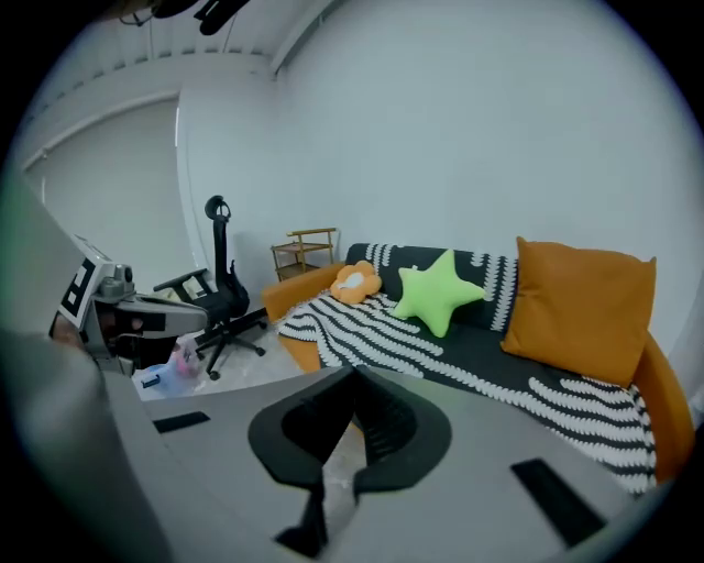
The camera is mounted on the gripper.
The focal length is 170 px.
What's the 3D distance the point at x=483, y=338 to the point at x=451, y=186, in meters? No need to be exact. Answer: 0.63 meters
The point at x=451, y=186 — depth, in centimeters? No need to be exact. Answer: 59 centimeters
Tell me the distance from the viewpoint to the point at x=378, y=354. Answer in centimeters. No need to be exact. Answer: 55 centimeters
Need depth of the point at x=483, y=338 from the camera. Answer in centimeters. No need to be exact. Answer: 52 centimeters
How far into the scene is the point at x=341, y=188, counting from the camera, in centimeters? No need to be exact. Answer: 108 centimeters
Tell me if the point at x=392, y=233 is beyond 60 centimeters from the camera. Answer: Yes
